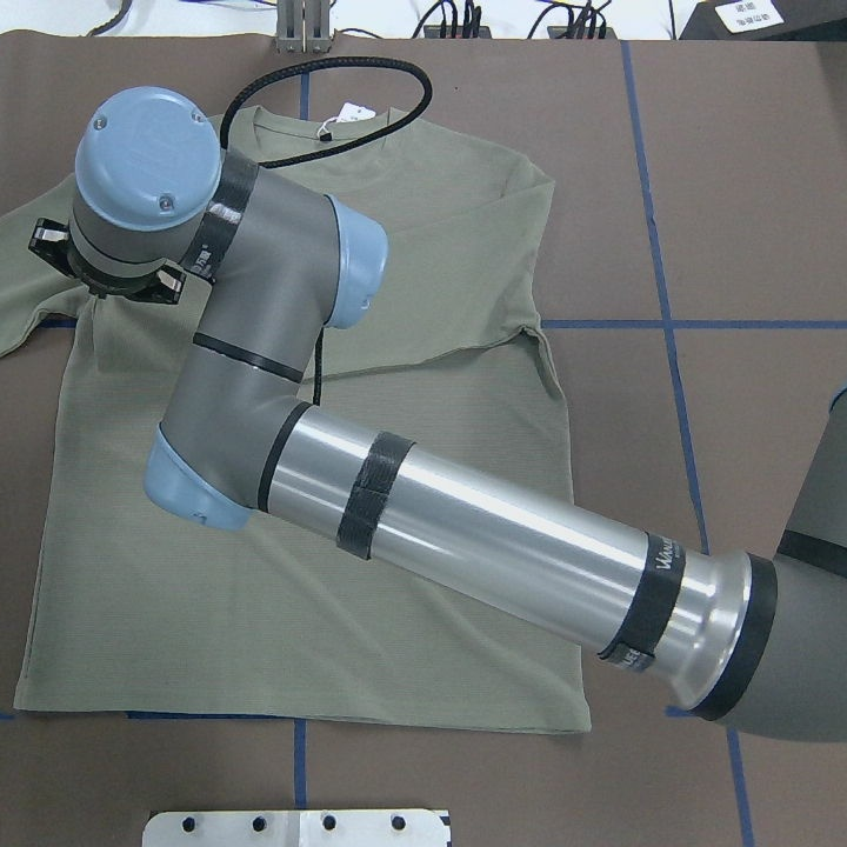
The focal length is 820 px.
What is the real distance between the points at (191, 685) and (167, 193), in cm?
48.3
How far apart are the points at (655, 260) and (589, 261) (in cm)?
7.6
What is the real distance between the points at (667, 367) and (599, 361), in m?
0.07
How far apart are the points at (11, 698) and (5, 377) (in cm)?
32.6
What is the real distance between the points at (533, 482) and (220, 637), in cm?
34.6
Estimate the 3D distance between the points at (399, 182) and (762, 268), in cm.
42.4
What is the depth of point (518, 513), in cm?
46.6
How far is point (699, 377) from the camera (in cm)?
88.3
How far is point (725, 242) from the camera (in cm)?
93.9
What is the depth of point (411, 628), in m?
0.78
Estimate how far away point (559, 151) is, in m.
0.98
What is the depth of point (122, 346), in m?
0.80
